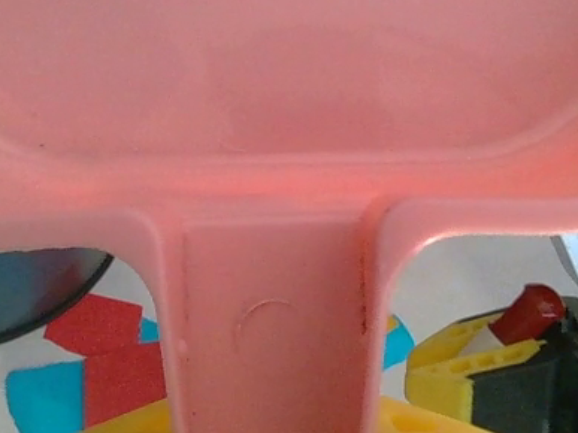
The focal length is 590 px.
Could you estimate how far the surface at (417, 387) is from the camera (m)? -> 0.275m
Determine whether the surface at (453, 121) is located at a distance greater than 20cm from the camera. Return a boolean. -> false
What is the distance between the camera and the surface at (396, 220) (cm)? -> 6.3cm
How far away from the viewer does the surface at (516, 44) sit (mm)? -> 88mm
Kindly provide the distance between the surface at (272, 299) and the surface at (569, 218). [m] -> 0.033m
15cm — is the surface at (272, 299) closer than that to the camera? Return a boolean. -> true
